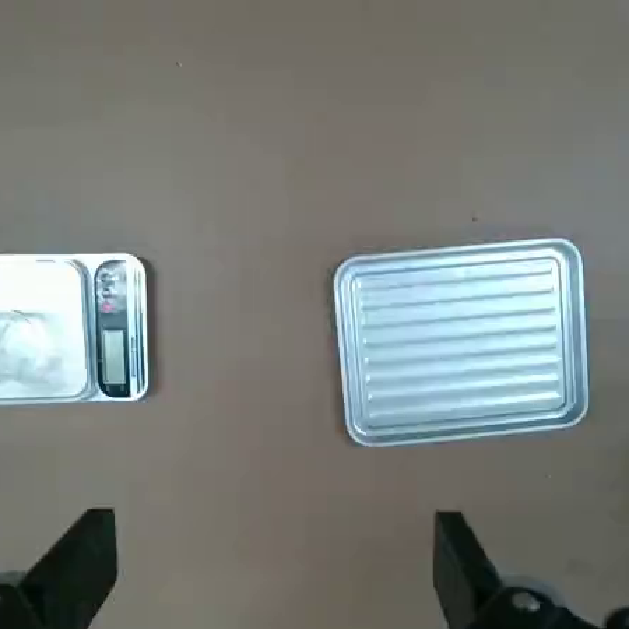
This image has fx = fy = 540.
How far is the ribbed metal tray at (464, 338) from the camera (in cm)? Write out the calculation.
True size ~ 25.7 cm
Opposite edges: (340, 354), (584, 331)
Size in pixels = sqrt((584 - 340)**2 + (354 - 331)**2) = 245 px
Distance = focal length * true size / size in pixels = 540 * 25.7 / 245 = 56.6 cm
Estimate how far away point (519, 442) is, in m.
0.583
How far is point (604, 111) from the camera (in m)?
0.555
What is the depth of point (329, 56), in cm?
54.4
